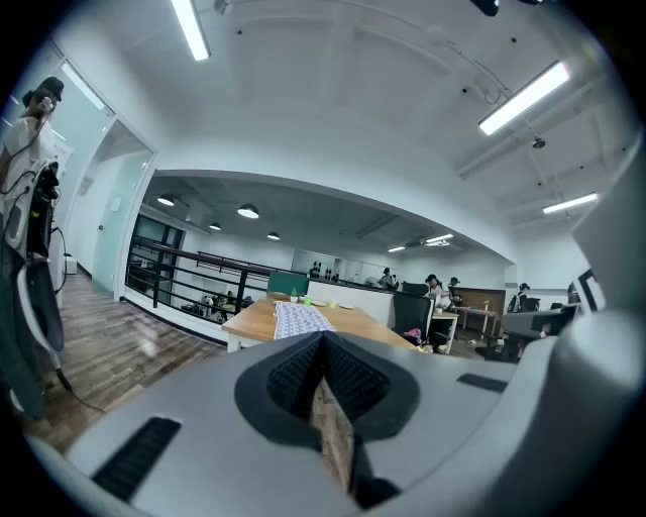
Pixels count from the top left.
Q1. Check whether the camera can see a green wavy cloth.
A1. No.

Q2. Point to the towel.
A2. <297, 319>

Q3. How far is it from the point at <363, 304> over to the point at <416, 187>? Round it.
A3. The straight-line distance between the point at <363, 304> and the point at <416, 187> is 2.0 m.

Q4. Quick one: depth of the point at <340, 306>? Round it.
A4. Along the camera's viewing axis, the point at <340, 306> is 1.6 m out.

